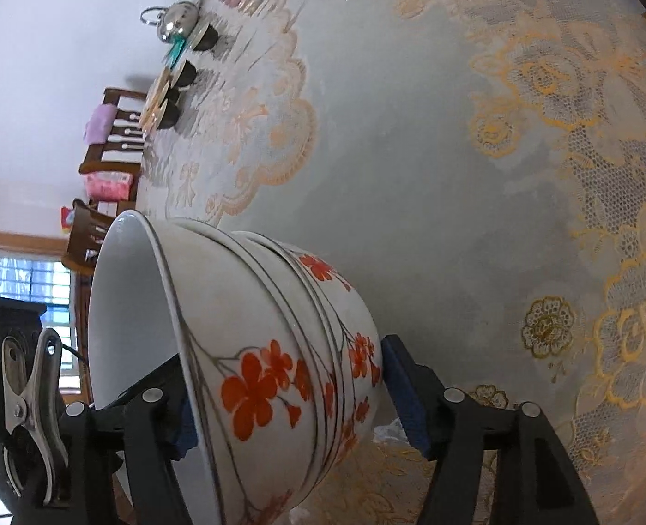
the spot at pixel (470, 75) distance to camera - 11.1 cm
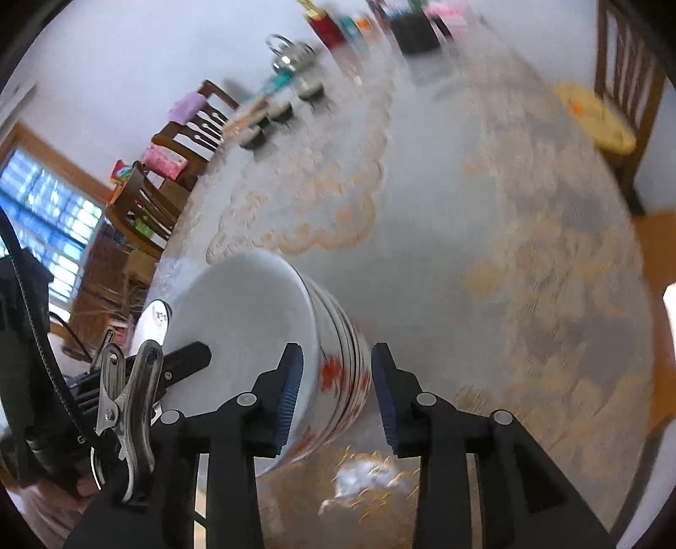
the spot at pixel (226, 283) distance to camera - 15.1 cm
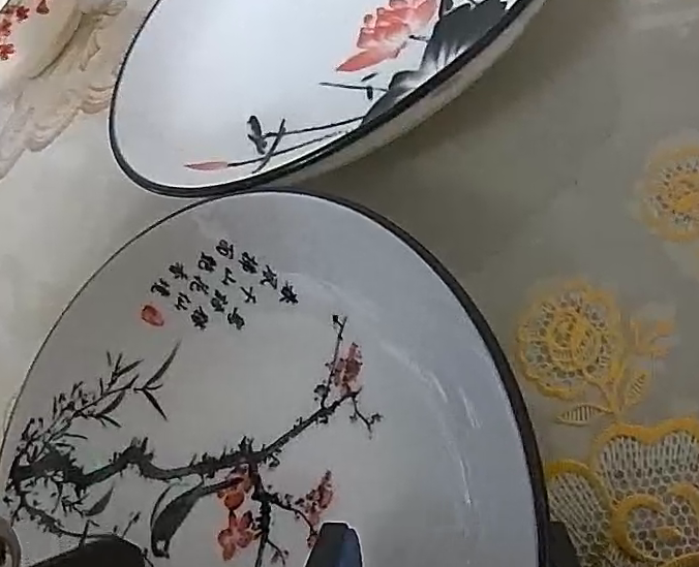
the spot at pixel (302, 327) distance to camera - 16.1 cm
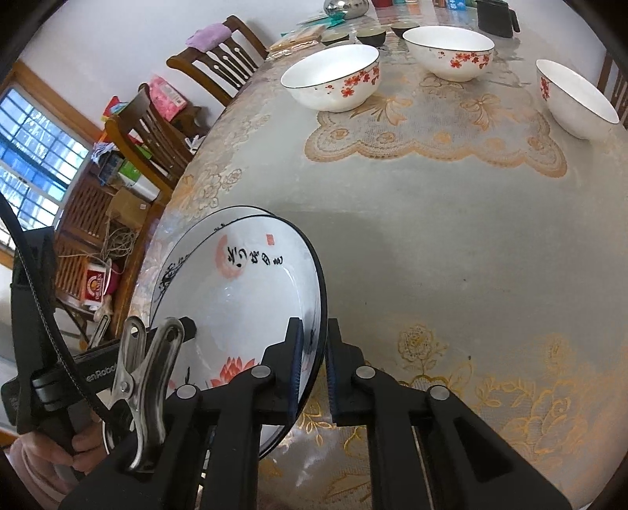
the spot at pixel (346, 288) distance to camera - 18.0 cm
